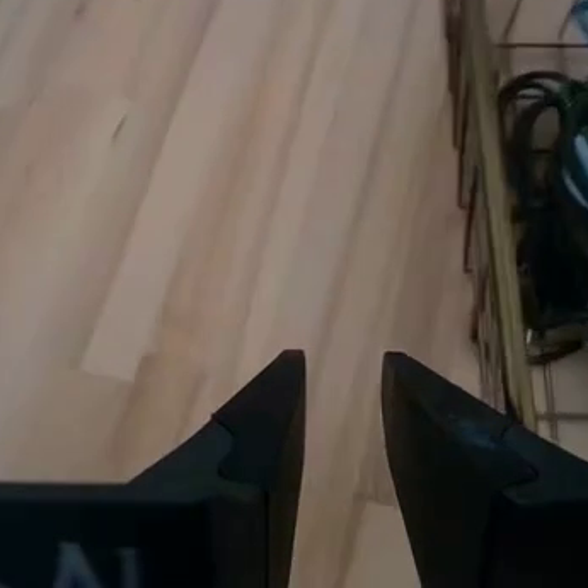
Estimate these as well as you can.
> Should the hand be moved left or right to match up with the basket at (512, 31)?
Right
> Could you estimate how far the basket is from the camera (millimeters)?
266 mm
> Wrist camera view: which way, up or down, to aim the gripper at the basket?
Up
